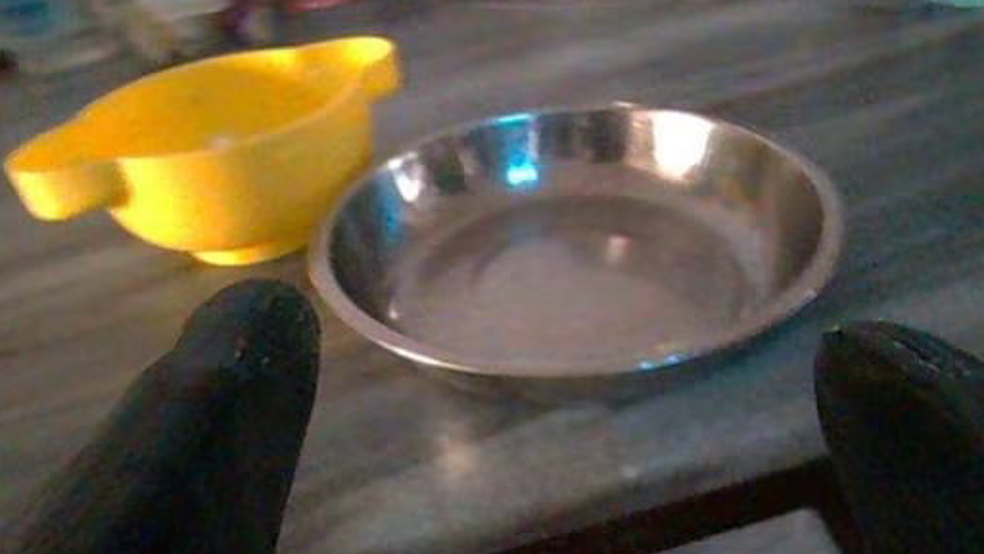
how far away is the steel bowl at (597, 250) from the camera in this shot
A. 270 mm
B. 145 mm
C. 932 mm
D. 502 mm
A
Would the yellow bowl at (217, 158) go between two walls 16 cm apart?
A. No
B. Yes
B
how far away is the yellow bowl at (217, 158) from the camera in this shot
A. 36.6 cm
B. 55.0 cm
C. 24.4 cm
C
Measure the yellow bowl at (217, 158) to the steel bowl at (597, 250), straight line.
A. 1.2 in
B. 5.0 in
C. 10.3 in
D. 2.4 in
B
